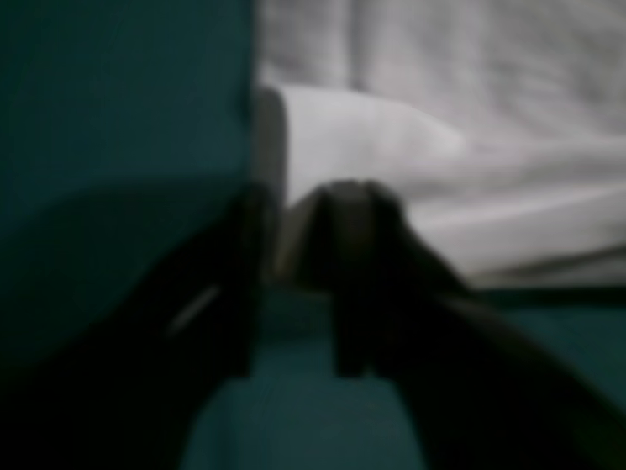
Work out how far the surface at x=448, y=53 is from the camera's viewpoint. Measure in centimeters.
Around 16.0 centimeters.

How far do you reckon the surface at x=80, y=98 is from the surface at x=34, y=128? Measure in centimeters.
Straight line: 1.7 centimeters.

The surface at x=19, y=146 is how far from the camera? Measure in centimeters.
About 14.0 centimeters from the camera.

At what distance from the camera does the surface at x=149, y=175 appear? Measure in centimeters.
About 14.5 centimeters from the camera.

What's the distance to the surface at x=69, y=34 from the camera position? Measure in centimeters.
The camera is 14.4 centimeters from the surface at x=69, y=34.

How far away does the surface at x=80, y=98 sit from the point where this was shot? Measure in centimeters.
It's 14.3 centimeters away.

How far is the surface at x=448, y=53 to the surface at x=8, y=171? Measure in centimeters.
Around 14.7 centimeters, point to point.

